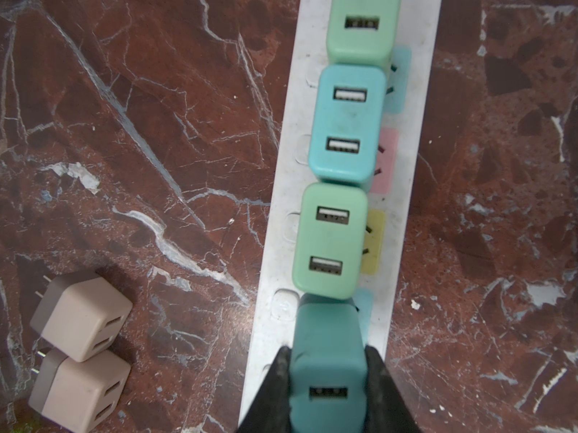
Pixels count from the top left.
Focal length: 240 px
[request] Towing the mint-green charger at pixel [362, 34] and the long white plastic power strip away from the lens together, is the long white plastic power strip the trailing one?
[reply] No
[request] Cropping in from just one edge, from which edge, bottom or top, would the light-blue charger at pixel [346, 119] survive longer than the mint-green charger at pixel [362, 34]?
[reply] Top
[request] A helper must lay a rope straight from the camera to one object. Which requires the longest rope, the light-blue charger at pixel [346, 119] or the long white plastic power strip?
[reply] The long white plastic power strip
